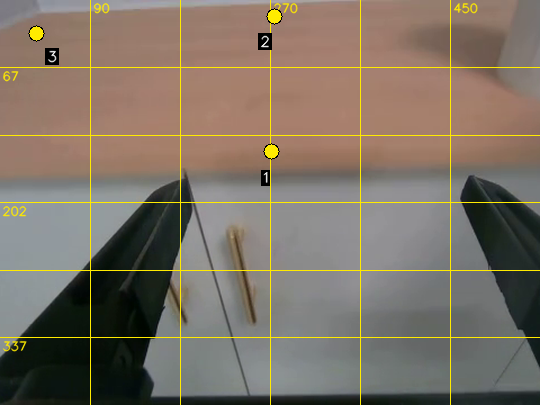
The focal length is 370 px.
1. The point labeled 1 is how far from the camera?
About 28.8 centimeters
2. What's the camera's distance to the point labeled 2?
About 64.1 centimeters
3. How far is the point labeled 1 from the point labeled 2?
About 45.5 centimeters
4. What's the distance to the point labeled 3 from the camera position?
About 62.1 centimeters
